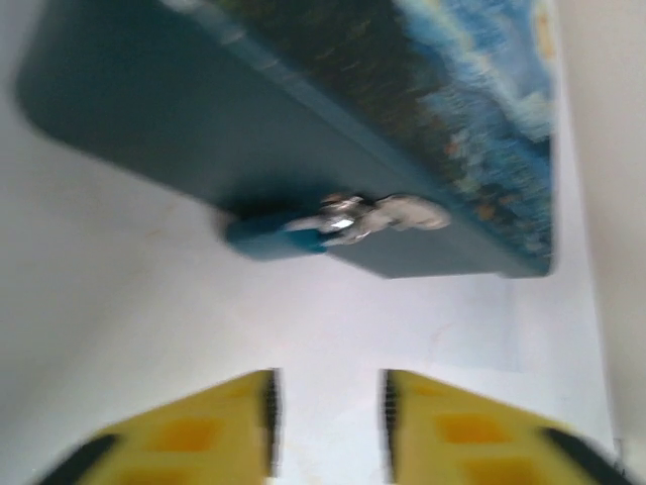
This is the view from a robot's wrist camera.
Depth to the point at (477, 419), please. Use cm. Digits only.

7.0

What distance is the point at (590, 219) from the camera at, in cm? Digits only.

55.2

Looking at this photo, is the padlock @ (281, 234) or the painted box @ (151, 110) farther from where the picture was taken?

padlock

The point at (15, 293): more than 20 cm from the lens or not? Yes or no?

no

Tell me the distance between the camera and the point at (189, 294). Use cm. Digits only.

12.5

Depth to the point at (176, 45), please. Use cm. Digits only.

6.3

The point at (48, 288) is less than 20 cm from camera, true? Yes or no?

yes

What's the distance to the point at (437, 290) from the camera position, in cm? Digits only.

23.3

